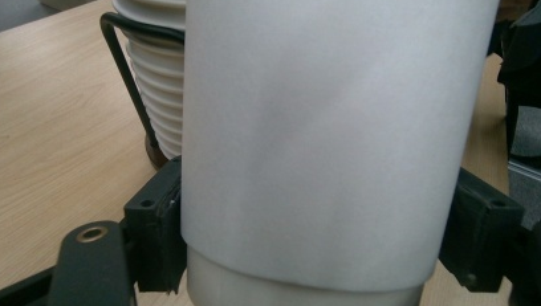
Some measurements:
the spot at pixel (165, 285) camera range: 71 mm.
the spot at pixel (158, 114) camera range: 202 mm.
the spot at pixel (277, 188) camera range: 51 mm.
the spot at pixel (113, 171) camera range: 242 mm.
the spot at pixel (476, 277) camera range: 63 mm.
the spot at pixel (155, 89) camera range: 185 mm.
